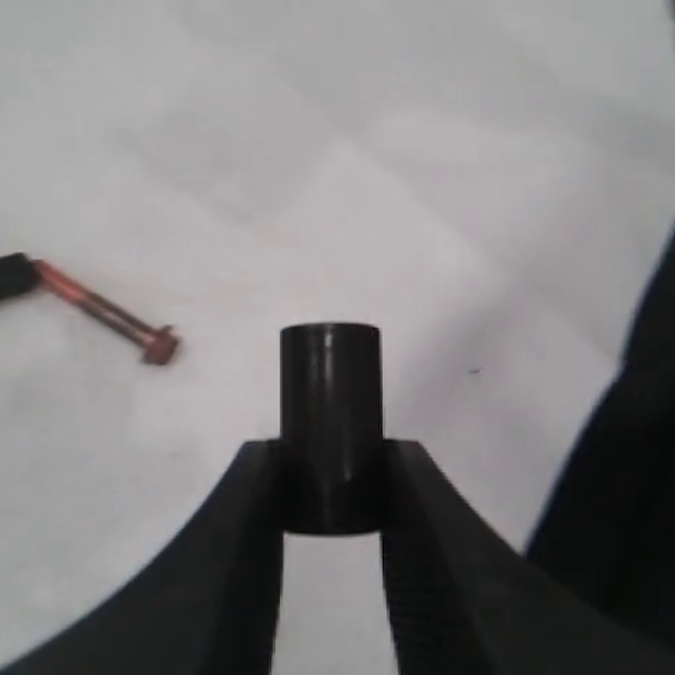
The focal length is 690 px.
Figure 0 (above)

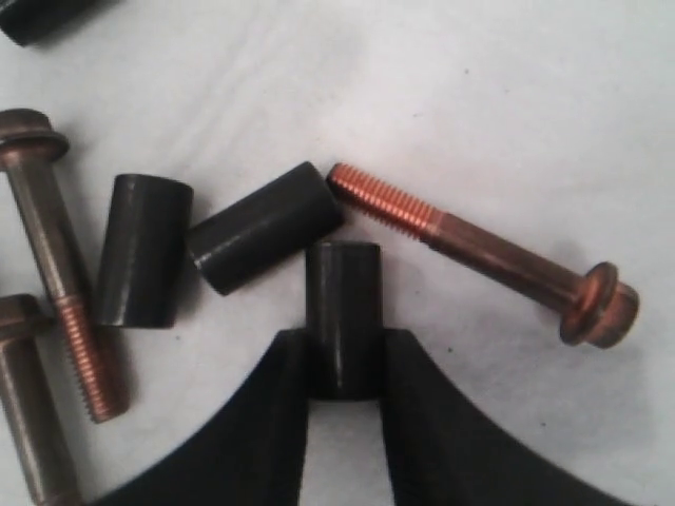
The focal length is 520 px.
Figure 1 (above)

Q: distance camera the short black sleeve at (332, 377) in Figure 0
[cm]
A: Roughly 11.2 cm.
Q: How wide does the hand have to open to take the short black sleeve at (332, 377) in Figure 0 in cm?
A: Roughly 1.7 cm.
